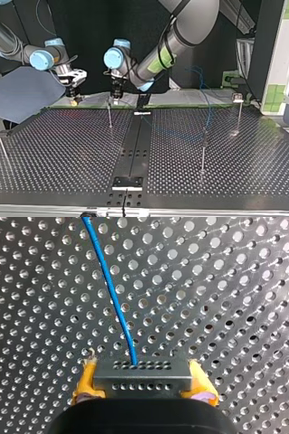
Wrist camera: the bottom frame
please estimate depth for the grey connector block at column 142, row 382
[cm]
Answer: 11.1 centimeters
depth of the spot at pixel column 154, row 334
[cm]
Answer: 29.1 centimeters
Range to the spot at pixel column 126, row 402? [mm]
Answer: 83 millimeters
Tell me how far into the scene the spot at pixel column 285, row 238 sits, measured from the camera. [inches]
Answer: 9.7 inches
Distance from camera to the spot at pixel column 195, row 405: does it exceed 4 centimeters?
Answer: yes
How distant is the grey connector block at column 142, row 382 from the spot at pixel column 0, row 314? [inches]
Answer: 10.5 inches
